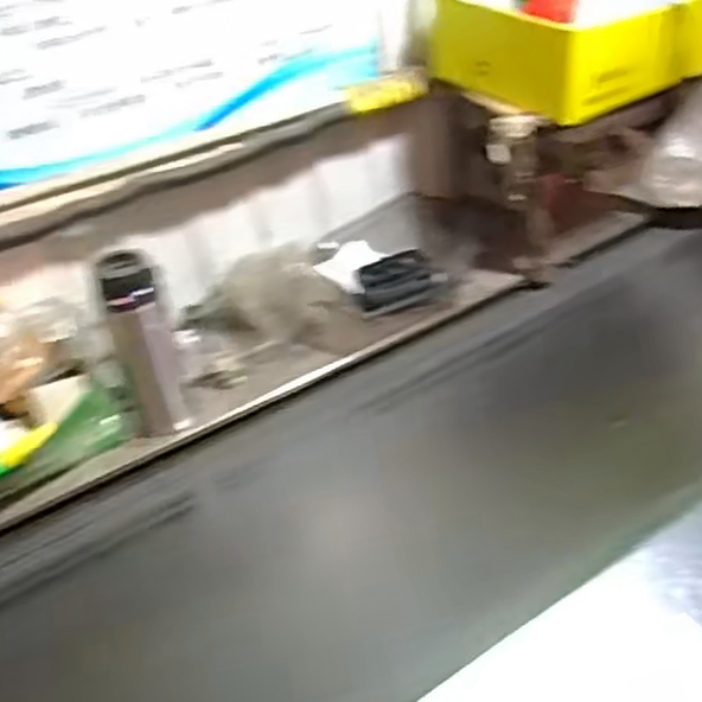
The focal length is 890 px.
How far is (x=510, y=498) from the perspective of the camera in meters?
1.916

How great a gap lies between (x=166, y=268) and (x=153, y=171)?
16.8 cm

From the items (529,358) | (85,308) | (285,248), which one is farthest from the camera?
(529,358)

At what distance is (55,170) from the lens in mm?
1098

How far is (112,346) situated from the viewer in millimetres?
1112

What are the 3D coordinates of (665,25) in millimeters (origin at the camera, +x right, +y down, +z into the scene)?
(390, -403, 1076)

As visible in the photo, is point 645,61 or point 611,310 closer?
point 645,61

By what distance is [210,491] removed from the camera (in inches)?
48.32

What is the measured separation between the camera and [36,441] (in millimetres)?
1040

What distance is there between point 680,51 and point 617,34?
0.119m

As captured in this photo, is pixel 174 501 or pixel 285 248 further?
pixel 285 248

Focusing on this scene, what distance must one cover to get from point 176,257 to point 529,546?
1.051 metres

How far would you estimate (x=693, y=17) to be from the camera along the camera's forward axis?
3.556 feet

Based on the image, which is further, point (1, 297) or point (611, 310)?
point (611, 310)

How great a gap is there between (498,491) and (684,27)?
1.103 m

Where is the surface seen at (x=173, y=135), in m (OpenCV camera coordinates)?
(-0.227, -0.277, 1.158)

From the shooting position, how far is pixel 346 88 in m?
1.246

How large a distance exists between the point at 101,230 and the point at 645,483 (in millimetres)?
1149

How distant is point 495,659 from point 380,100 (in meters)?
0.793

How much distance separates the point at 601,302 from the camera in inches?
63.92

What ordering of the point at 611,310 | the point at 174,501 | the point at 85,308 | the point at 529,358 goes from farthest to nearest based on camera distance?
1. the point at 529,358
2. the point at 611,310
3. the point at 174,501
4. the point at 85,308

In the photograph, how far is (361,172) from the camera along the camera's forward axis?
1.313 metres

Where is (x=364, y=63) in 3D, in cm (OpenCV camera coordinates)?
(2.0, -40.5, 125.1)
